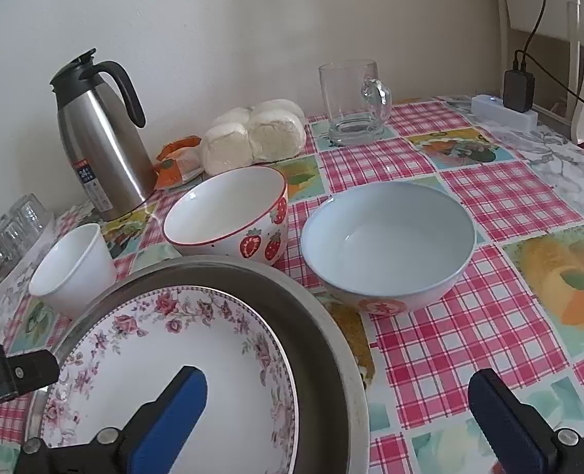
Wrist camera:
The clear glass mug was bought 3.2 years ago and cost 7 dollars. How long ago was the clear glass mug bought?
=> 3.2 years ago
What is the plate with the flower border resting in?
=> A round metal tray or pan
How far is the point at [375, 42] located from the point at [391, 19], in cm? Round it. Return JSON.
=> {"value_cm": 6}
What's the camera's distance to the point at [481, 157], in cm? Round it. Return JSON.
=> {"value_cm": 33}
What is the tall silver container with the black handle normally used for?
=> It is normally used to keep drinks such as coffee or tea hot and to pour them.
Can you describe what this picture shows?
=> Several bowls, a flower-bordered plate in a metal tray, a silver jug and a clear glass mug sit on a table with a checked, fruit-patterned cloth, with dark gripper fingers at the bottom edge.
